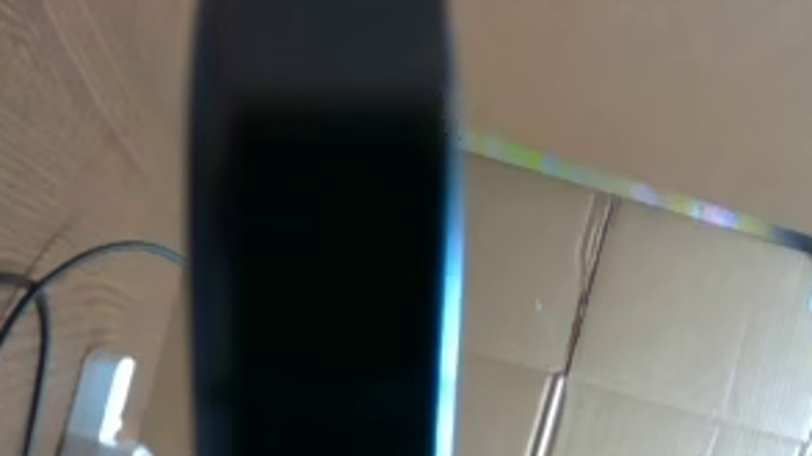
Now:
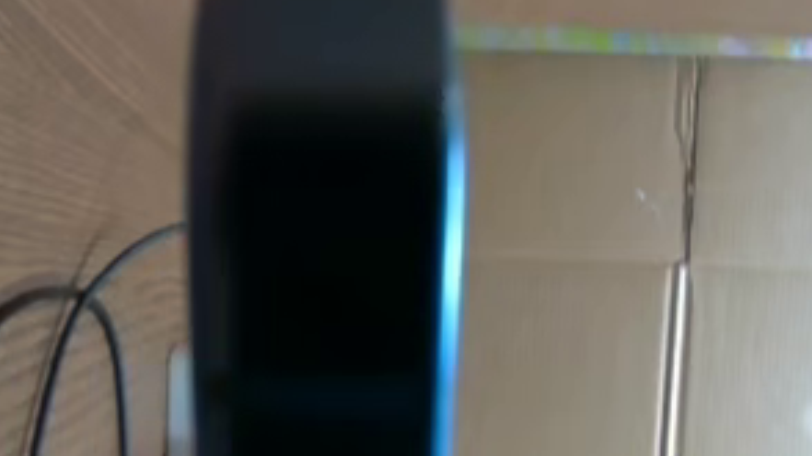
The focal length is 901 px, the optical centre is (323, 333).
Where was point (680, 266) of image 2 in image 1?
[559, 377]
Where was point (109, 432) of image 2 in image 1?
[20, 415]
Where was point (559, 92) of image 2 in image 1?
[486, 195]
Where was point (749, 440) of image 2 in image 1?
out of view
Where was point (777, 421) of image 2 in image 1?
out of view
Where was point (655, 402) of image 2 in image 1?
out of view
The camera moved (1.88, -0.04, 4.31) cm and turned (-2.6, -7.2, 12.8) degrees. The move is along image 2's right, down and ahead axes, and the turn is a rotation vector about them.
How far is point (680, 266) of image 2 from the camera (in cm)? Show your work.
Match in image 1: (559, 377)
Lens distortion: small
Corrected for the turn = (559, 377) rotated by (2.6, 7.2, -12.8) degrees = (683, 269)
Parallax in x = 683 − 680 = 3 px, too small to triangulate
Depth ≈ 94.1 cm
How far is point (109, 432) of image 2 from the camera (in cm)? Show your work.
Match in image 1: (20, 415)
Lens distortion: small
Corrected for the turn = (20, 415) rotated by (2.6, 7.2, -12.8) degrees = (162, 423)
Parallax in x = 162 − 109 = 53 px
Pixels from centre = 162 − 323 = -161 px
Depth = (focal length × move right − pixels from centre × move ahead) ÷ parallax = (901 × 1.88 − (-161) × 4.31) ÷ 53 = (1693.88 − (-693.91)) ÷ 53 = 2387.79 ÷ 53 = 45.1 cm
